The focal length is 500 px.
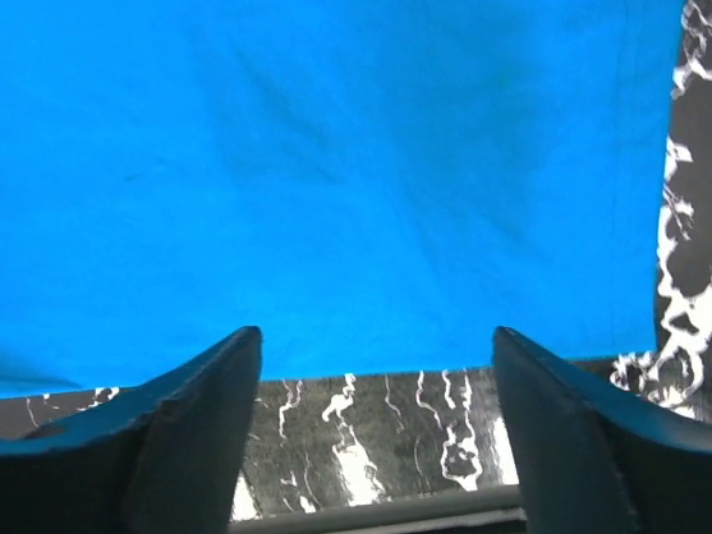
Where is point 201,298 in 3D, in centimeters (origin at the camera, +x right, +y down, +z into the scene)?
(-8.3, 1.7, 27.3)

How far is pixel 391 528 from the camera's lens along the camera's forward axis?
1.055 ft

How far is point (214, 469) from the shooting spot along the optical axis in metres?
0.110

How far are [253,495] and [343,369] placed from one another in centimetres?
11.7

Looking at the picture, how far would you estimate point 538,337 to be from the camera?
0.852ft

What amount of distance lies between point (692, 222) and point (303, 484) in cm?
26.5

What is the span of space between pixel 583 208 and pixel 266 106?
157mm

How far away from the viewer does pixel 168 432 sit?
0.087 meters

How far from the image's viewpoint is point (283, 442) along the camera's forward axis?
12.04 inches

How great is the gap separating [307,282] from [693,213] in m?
0.192

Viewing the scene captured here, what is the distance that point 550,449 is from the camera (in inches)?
3.93

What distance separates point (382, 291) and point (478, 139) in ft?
0.292

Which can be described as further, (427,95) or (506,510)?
(506,510)

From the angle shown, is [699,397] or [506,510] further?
[506,510]

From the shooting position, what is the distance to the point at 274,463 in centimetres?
31.2

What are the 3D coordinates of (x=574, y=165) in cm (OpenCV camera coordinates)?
(10.1, -4.7, 22.7)

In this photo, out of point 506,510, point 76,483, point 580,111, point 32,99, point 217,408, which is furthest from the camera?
point 506,510

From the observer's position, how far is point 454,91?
0.222m

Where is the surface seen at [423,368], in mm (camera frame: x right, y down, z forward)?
(37, 56, 274)

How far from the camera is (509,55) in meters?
0.214

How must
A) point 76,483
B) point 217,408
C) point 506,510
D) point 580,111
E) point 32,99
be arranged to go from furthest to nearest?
point 506,510 > point 32,99 > point 580,111 > point 217,408 > point 76,483

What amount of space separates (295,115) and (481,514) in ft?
0.857

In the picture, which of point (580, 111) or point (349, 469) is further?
point (349, 469)
